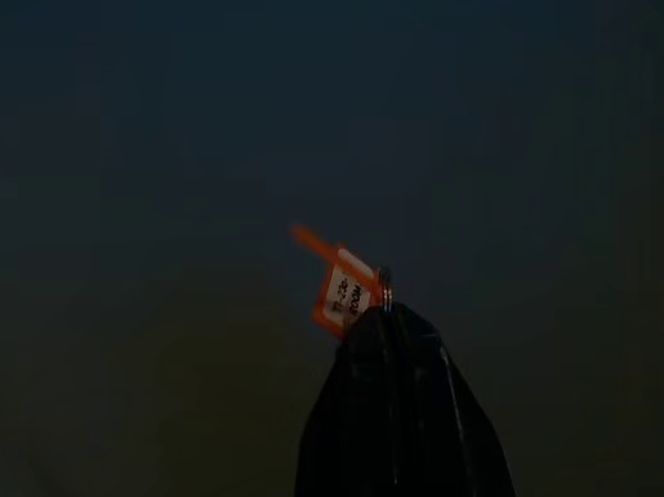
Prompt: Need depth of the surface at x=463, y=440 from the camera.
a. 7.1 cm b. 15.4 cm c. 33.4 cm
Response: a. 7.1 cm

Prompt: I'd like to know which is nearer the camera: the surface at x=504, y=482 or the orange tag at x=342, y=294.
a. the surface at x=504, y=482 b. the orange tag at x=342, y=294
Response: a. the surface at x=504, y=482

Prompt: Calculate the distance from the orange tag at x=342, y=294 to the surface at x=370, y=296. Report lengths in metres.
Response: 0.007 m

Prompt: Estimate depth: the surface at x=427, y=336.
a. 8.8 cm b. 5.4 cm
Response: a. 8.8 cm

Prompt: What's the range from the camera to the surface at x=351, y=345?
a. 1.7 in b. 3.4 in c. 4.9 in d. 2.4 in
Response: b. 3.4 in

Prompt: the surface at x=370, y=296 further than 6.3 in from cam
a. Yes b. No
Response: b. No

